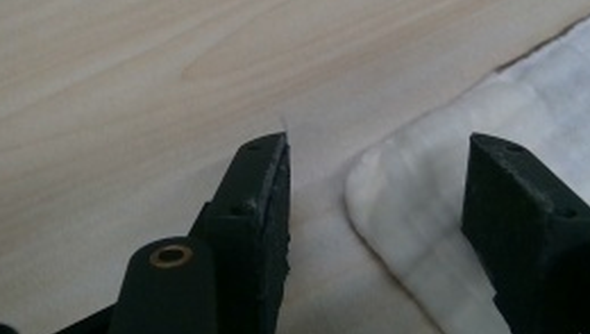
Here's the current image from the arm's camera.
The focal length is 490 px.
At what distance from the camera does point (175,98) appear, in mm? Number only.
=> 132
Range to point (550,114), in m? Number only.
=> 0.120
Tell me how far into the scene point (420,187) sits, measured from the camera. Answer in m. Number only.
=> 0.116
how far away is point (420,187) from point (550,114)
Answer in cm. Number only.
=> 4.0
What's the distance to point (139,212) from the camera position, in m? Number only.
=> 0.120
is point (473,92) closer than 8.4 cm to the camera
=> no
